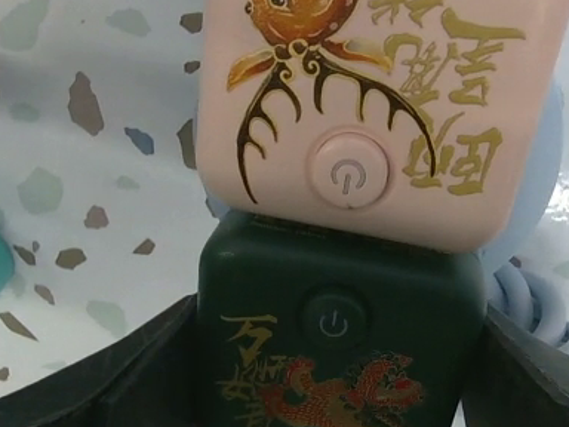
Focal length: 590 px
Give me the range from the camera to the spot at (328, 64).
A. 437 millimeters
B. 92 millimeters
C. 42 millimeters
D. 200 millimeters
B
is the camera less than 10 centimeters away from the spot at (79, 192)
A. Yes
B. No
B
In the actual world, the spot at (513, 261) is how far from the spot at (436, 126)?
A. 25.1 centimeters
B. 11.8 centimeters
B
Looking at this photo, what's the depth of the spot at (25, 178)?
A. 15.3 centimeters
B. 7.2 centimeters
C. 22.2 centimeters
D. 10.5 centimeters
C
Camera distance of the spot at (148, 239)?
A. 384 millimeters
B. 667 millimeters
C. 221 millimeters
C
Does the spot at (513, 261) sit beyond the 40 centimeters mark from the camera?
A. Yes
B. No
B
